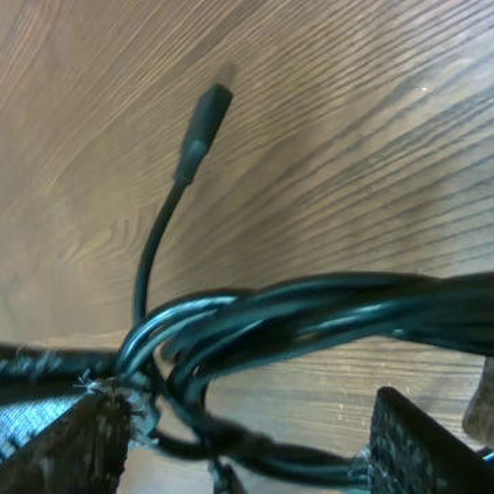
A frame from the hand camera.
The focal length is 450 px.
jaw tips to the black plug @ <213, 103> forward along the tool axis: 27 cm
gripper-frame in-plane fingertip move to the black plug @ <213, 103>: 3 cm to the left and 3 cm up
